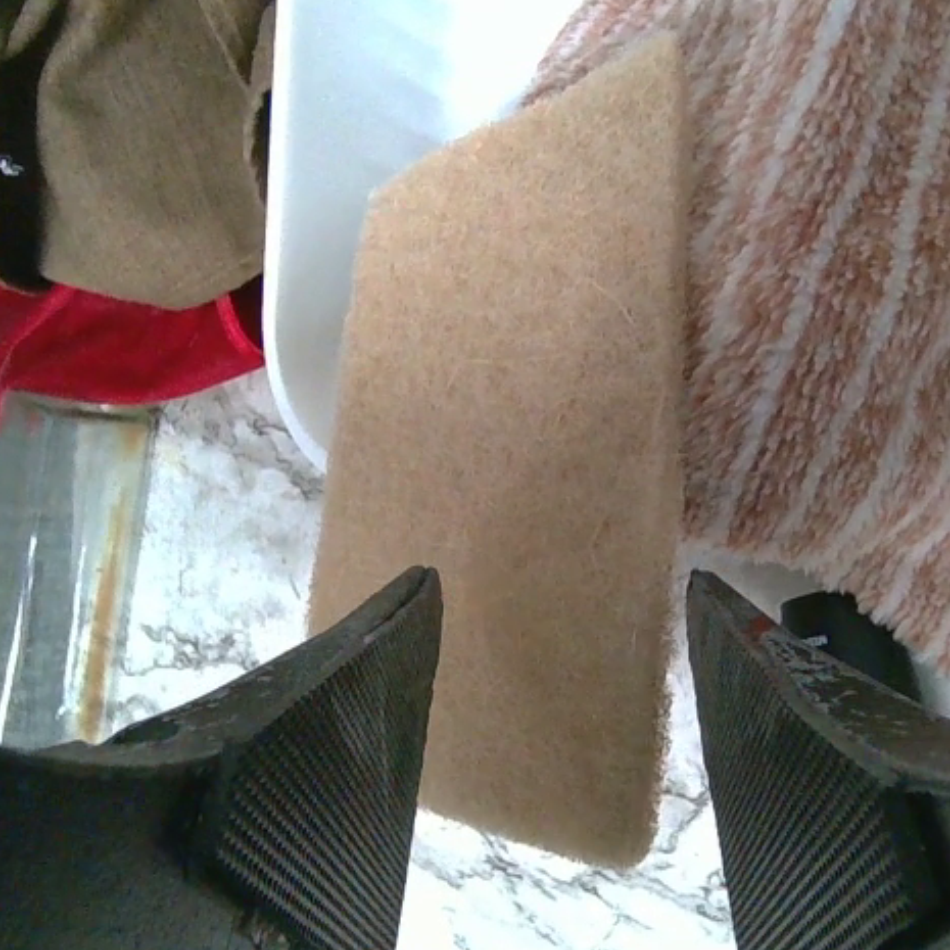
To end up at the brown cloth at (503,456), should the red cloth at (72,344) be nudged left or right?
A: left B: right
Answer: B
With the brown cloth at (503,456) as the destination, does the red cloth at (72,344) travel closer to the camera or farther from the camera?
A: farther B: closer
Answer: B
